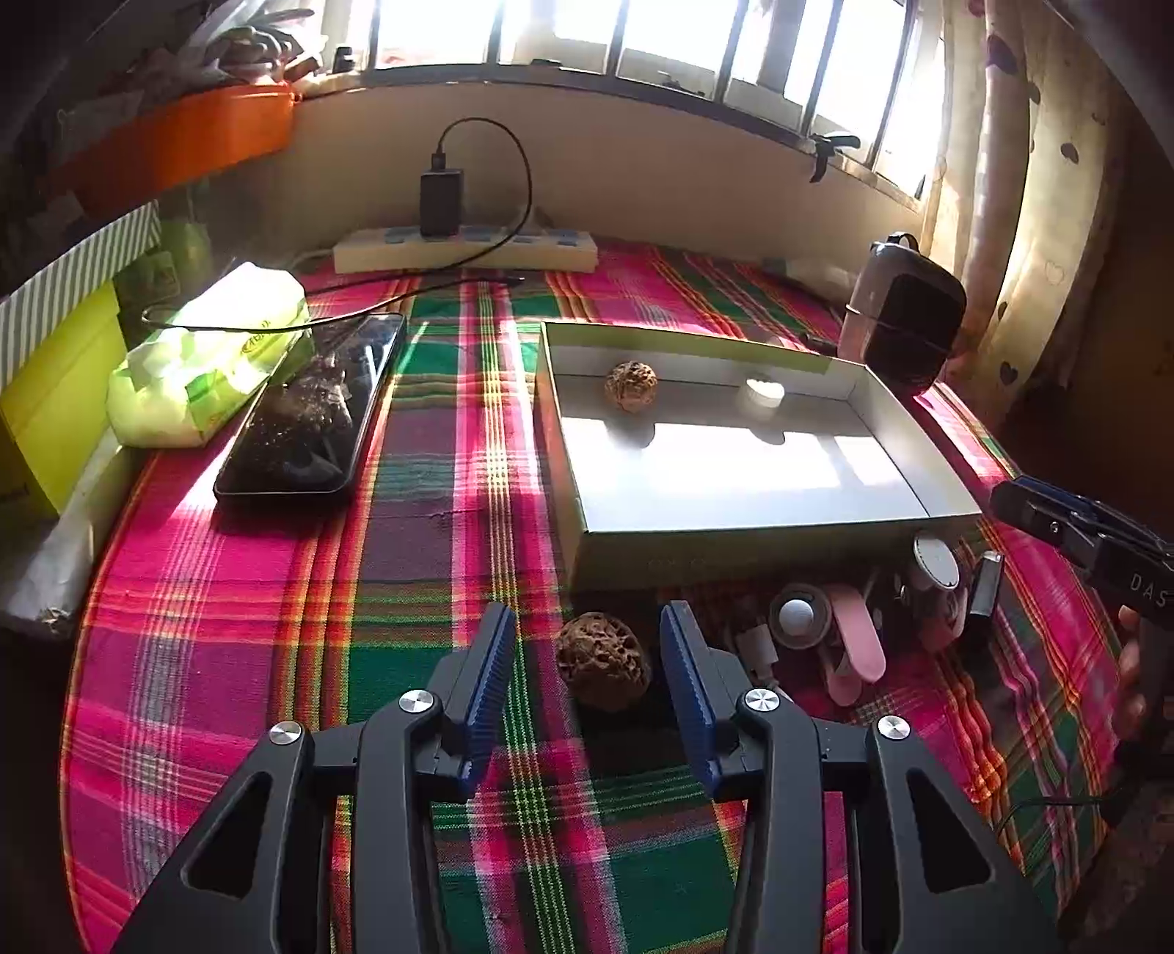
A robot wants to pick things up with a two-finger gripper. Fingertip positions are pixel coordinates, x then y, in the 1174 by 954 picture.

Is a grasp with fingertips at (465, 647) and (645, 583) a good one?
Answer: No

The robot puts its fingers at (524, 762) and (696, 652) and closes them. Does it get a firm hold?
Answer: Yes

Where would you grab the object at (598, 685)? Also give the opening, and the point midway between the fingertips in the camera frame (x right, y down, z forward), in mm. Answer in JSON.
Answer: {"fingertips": [[532, 706], [650, 641]], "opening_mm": 46, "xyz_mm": [3, 56, 138]}

